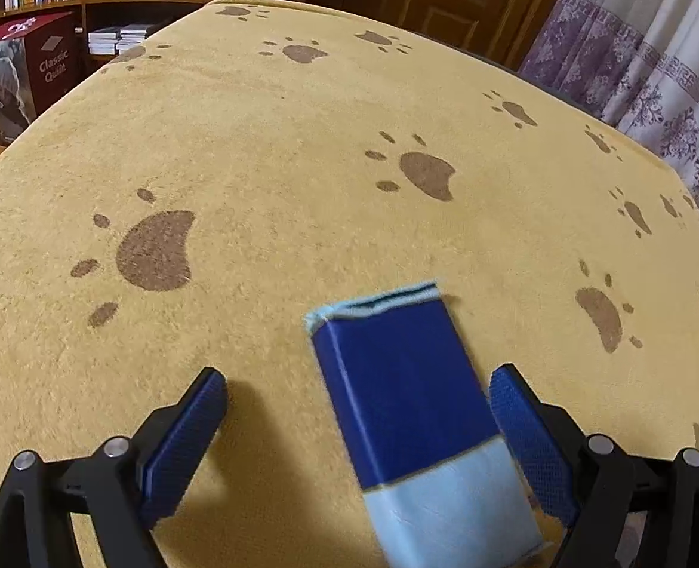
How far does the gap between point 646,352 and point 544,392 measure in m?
0.11

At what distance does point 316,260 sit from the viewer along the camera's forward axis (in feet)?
0.53

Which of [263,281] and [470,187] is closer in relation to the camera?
[263,281]

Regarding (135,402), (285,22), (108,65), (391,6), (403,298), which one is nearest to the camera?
(135,402)

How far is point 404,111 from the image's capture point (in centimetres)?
25.8

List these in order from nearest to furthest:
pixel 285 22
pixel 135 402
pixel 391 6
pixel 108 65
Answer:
pixel 135 402 → pixel 108 65 → pixel 285 22 → pixel 391 6

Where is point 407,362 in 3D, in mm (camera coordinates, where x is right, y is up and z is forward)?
(20, -27, 125)

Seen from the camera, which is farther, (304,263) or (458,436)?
(304,263)

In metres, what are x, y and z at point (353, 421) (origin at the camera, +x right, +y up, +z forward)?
(0.001, -0.045, 0.113)

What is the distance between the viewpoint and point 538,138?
30.5 cm

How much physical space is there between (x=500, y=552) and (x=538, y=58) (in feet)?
3.93

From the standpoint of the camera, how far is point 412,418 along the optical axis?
114 millimetres

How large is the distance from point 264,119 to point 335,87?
7.7 cm

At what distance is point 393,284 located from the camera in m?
0.17

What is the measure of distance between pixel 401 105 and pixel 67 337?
268mm

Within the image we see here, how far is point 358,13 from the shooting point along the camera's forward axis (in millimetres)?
1055

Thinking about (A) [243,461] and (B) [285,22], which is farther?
(B) [285,22]

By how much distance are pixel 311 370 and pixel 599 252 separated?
22.8 centimetres

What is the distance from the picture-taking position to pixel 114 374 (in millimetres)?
112

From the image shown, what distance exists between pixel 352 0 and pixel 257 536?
4.663ft

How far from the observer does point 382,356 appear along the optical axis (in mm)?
124

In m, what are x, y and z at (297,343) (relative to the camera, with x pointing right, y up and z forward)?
(-0.020, -0.023, 0.139)

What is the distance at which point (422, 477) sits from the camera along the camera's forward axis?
10.4cm
